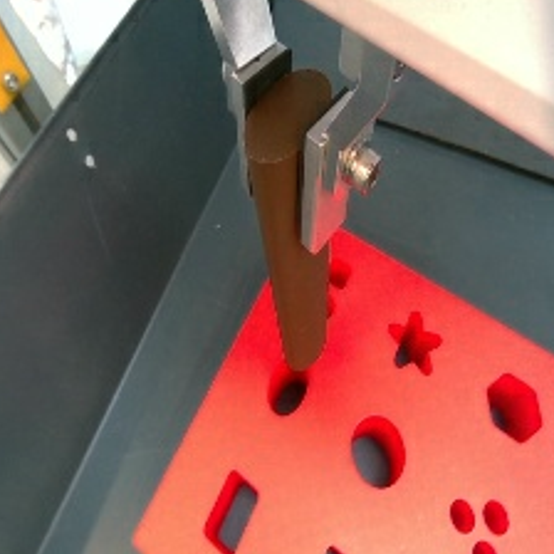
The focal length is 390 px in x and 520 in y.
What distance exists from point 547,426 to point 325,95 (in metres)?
0.240

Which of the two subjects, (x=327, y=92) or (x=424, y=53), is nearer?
(x=424, y=53)

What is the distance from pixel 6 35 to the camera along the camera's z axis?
0.261 meters

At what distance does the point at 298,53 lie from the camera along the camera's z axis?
438 millimetres

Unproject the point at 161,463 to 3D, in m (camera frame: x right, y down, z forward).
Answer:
(-0.093, 0.114, 0.310)

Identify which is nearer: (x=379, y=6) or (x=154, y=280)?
(x=379, y=6)

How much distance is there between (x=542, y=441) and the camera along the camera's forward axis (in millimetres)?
252

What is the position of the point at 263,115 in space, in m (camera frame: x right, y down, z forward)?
(-0.004, -0.039, 0.124)

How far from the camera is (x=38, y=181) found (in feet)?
0.840

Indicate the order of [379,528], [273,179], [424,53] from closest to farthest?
[424,53] → [273,179] → [379,528]

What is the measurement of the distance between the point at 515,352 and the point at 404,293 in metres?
0.081

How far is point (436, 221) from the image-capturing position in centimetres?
37.7

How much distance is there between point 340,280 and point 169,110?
7.44 inches

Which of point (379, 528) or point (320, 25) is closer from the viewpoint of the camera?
point (379, 528)

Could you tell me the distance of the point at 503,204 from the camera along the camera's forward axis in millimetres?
380

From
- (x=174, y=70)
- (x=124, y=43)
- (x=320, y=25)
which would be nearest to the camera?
(x=124, y=43)

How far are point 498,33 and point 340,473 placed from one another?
0.229 m

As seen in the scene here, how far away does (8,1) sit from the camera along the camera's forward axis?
265 millimetres

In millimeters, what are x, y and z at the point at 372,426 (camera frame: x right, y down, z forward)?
(69, 82, 281)

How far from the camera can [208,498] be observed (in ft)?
0.828

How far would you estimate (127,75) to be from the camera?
301 millimetres

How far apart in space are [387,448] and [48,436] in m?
0.255
